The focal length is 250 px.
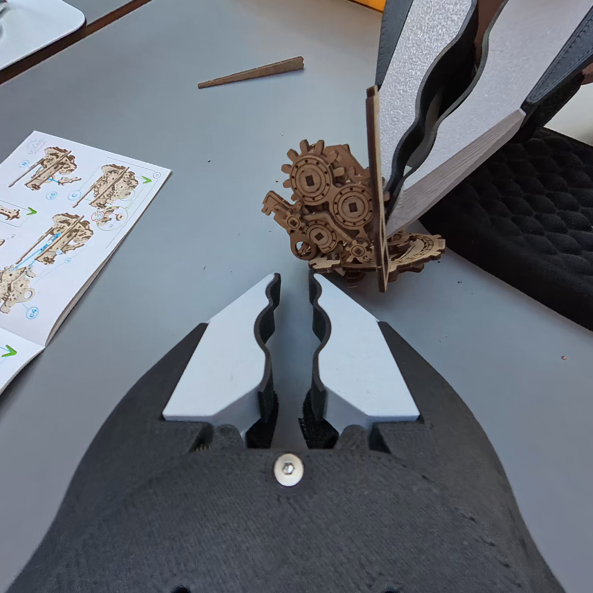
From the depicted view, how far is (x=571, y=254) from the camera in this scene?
14.9 centimetres

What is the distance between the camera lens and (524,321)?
154 mm

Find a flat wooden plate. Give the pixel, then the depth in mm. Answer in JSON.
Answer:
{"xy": [376, 179], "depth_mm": 96}

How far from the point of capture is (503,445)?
13.1 cm

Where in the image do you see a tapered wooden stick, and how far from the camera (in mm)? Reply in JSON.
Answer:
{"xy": [253, 72], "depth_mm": 239}

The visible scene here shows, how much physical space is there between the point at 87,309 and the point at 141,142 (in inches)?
5.98

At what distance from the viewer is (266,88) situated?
23.8cm

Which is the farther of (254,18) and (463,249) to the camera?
(254,18)

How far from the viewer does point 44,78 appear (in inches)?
9.83

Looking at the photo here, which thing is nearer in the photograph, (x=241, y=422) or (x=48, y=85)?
(x=241, y=422)

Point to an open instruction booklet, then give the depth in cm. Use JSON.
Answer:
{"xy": [64, 224], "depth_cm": 18.6}

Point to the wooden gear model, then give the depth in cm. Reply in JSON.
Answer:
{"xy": [334, 212], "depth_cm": 11.1}

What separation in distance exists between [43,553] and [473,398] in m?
0.173

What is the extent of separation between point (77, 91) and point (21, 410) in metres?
0.287

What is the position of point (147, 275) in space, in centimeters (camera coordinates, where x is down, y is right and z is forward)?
(-1.4, -10.2, 17.1)

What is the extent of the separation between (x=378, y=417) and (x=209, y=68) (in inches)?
13.34

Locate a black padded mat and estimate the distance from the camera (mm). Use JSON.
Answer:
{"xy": [529, 224], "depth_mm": 156}

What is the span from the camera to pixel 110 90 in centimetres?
24.1

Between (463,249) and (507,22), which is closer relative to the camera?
(507,22)

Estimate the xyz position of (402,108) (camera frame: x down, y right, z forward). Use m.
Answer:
(-0.082, 0.047, 0.109)

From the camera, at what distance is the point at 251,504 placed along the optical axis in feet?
0.149

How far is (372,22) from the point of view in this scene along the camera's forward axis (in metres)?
0.274
